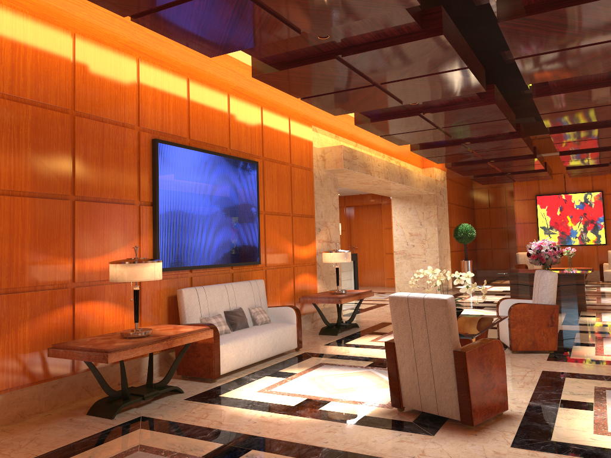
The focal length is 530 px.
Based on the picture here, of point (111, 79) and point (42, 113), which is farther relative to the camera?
point (111, 79)

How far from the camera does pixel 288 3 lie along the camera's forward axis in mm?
4207

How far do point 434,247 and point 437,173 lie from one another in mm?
2117

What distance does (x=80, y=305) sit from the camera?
16.0ft

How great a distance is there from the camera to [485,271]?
2072 cm

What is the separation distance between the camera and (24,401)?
4390 millimetres

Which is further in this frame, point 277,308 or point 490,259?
point 490,259

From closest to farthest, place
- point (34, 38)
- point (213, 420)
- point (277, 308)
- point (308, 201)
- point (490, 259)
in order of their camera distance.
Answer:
point (213, 420) < point (34, 38) < point (277, 308) < point (308, 201) < point (490, 259)

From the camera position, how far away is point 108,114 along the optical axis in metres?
5.29

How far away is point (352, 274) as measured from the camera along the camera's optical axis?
46.7ft

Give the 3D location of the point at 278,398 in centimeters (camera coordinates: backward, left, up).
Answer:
(-474, 24, -171)

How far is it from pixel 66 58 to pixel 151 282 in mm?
2380

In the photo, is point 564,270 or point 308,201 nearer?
point 308,201

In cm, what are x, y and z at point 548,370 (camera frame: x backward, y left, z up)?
(-548, -252, -168)

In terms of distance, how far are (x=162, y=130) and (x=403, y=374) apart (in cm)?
369

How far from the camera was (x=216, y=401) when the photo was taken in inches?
185

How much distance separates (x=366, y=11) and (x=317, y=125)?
504 centimetres

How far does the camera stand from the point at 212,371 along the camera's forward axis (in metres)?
5.34

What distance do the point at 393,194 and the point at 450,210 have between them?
3924mm

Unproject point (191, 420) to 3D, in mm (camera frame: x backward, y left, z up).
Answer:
(-4212, 906, -1692)

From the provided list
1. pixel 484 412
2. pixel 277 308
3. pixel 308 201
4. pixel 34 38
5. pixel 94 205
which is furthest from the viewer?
pixel 308 201

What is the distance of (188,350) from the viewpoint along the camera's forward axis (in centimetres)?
551

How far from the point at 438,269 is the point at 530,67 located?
99.6 inches
